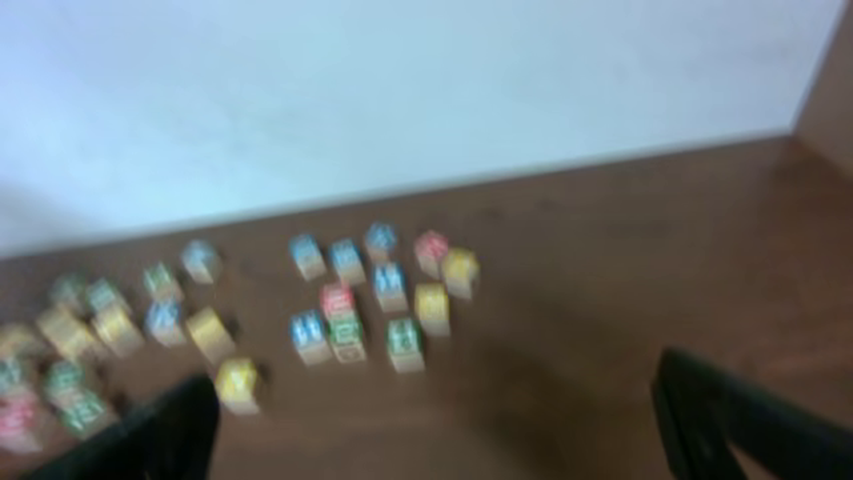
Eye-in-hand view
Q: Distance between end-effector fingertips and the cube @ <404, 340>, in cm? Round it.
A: 33
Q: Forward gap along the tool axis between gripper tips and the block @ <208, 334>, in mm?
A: 295
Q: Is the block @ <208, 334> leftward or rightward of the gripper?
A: left
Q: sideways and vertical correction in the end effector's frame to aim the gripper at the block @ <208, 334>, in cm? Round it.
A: left 23 and down 21
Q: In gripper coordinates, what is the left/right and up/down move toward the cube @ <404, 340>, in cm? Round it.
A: left 2 and down 19
